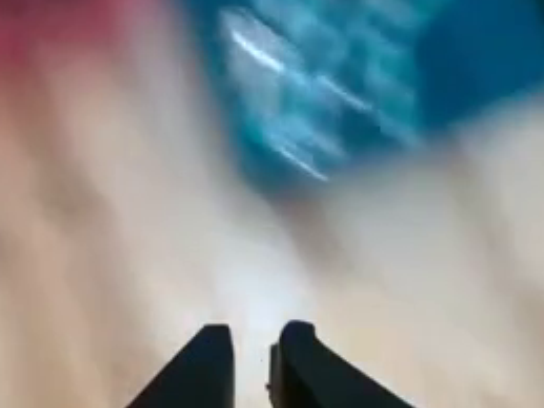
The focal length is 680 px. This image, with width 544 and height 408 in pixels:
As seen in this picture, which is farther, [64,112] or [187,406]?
[64,112]

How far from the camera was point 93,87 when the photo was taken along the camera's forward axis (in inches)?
16.60

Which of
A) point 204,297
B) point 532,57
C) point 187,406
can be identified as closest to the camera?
point 187,406

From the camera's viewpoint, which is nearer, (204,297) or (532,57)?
(204,297)

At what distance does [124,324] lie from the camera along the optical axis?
15.02 inches

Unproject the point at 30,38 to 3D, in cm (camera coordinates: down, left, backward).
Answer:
(-10.5, 15.4, -42.2)

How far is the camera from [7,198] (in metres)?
0.391

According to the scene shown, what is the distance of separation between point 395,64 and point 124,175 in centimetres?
18.7

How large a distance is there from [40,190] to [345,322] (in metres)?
0.197

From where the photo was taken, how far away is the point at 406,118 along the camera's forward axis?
17.42 inches

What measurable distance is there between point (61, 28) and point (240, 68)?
4.60 inches

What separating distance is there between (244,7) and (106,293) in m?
0.207

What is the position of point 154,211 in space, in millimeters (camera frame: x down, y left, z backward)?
(5, 71, -405)

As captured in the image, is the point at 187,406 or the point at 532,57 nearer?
the point at 187,406

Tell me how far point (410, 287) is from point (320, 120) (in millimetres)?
115

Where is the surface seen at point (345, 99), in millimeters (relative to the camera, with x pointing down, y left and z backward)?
(-65, -44, -441)

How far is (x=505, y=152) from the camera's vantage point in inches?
17.94

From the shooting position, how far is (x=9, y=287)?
0.376 metres

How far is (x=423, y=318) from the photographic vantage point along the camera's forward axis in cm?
41.4

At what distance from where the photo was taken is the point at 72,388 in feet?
1.199

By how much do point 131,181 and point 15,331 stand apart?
4.37 inches

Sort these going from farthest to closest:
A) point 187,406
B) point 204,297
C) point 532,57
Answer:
1. point 532,57
2. point 204,297
3. point 187,406

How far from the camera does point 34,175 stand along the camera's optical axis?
15.68 inches
